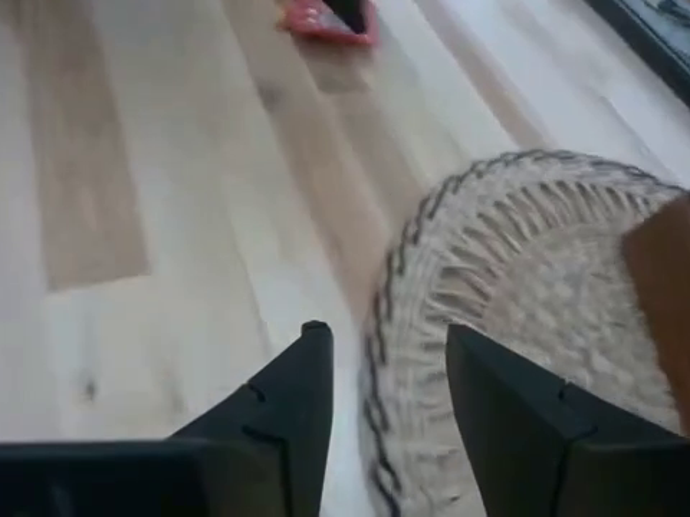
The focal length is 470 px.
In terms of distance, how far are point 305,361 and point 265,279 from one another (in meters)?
0.159

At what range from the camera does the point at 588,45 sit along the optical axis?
0.456m

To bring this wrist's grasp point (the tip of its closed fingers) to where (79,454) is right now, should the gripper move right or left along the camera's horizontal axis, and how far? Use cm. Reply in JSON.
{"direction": "left", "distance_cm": 3.1}

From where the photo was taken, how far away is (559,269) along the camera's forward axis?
28.4 centimetres

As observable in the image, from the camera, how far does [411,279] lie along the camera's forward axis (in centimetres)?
25.4

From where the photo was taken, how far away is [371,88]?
0.341 meters

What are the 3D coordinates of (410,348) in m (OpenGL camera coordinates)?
(0.033, -0.045, -0.232)

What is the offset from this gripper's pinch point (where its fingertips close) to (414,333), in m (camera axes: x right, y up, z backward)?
(0.024, -0.019, -0.128)

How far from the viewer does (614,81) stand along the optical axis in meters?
0.431

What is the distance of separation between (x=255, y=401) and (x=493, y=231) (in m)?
0.245

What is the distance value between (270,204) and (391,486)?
157 millimetres

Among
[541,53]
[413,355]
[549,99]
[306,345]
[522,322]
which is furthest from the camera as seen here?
[541,53]

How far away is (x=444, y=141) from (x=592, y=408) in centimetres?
28.5

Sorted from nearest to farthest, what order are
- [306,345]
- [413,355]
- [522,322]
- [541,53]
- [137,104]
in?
[306,345]
[413,355]
[522,322]
[137,104]
[541,53]

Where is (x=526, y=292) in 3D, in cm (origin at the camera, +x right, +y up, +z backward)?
(10.5, -1.9, -26.8)

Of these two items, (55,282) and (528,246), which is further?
(528,246)

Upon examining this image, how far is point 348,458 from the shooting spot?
0.665 feet

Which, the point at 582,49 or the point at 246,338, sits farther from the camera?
the point at 582,49

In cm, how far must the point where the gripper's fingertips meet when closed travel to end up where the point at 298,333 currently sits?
12.5

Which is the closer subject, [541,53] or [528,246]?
[528,246]

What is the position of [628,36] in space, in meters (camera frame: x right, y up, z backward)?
(0.292, 0.228, -0.477)

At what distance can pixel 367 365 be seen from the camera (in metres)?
0.224

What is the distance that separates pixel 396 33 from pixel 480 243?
0.210 meters

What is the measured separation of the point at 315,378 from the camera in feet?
0.257

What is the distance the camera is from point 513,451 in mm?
73

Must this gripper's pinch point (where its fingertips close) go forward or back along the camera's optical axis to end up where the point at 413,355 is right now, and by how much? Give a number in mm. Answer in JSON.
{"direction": "forward", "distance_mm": 121}

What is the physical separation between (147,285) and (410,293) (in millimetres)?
132
